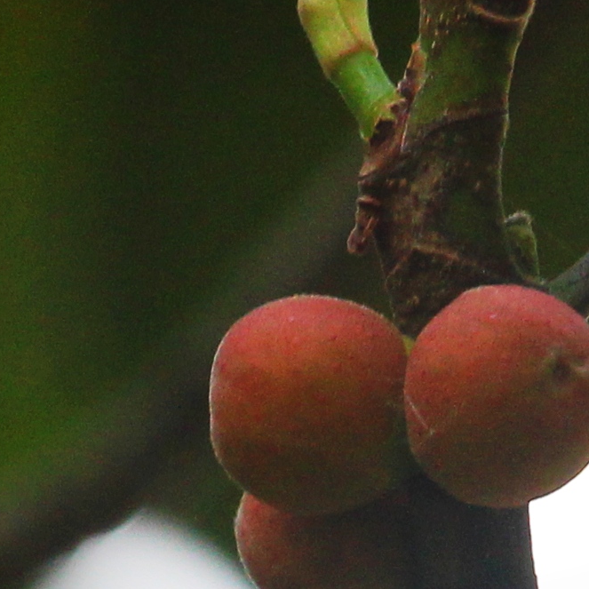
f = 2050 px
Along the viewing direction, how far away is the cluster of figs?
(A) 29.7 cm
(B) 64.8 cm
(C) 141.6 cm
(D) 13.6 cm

D

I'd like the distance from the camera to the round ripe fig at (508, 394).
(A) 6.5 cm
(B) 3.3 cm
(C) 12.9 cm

C

